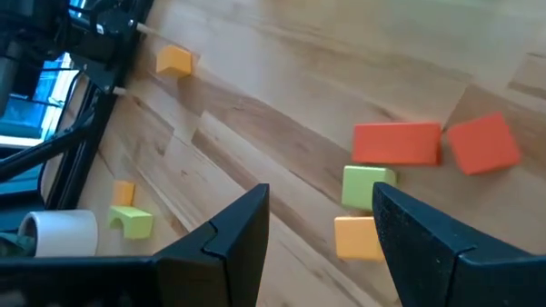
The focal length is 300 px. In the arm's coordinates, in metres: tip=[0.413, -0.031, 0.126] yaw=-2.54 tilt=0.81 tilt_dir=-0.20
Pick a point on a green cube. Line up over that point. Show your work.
Green cube: pixel (365, 183)
Going straight down, the gripper lands at: (418, 197)
Error right in the picture ~ -0.028 m
Error up in the picture ~ 0.009 m
Picture right, in the arm's axes = (cos(yaw), sin(yaw)) = (cos(-2.54), sin(-2.54)) = (-0.824, -0.566)
Picture up, in the arm's axes = (-sin(yaw), cos(yaw)) = (0.566, -0.824)
Move = error right * picture right + error up * picture up = -0.028 * (-0.824, -0.566) + 0.009 * (0.566, -0.824) = (0.028, 0.008) m
Target = tip + move = (0.413, -0.031) + (0.028, 0.008) = (0.441, -0.023) m
Length of the move = sqrt(0.028**2 + 0.008**2) = 0.029 m
Already lined up (within 0.02 m)? 0.029 >= 0.02, so no
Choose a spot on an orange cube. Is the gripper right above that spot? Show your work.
Orange cube: pixel (355, 237)
Going straight down, the gripper lands at: (418, 197)
Error right in the picture ~ -0.037 m
Error up in the picture ~ -0.028 m
Picture right, in the arm's axes = (cos(yaw), sin(yaw)) = (cos(-2.54), sin(-2.54)) = (-0.824, -0.566)
Picture up, in the arm's axes = (-sin(yaw), cos(yaw)) = (0.566, -0.824)
Move = error right * picture right + error up * picture up = -0.037 * (-0.824, -0.566) + (-0.028) * (0.566, -0.824) = (0.015, 0.044) m
Target = tip + move = (0.413, -0.031) + (0.015, 0.044) = (0.428, 0.013) m
Length of the move = sqrt(0.015**2 + 0.044**2) = 0.046 m
Lined up (within 0.02 m)? 0.046 >= 0.02, so no
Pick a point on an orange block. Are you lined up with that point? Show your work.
Orange block: pixel (174, 62)
Going straight down, the gripper lands at: (418, 197)
Error right in the picture ~ -0.269 m
Error up in the picture ~ 0.170 m
Picture right, in the arm's axes = (cos(yaw), sin(yaw)) = (cos(-2.54), sin(-2.54)) = (-0.824, -0.566)
Picture up, in the arm's axes = (-sin(yaw), cos(yaw)) = (0.566, -0.824)
Move = error right * picture right + error up * picture up = -0.269 * (-0.824, -0.566) + 0.170 * (0.566, -0.824) = (0.318, 0.012) m
Target = tip + move = (0.413, -0.031) + (0.318, 0.012) = (0.731, -0.019) m
Length of the move = sqrt(0.318**2 + 0.012**2) = 0.318 m
Lined up (within 0.02 m)? 0.318 >= 0.02, so no
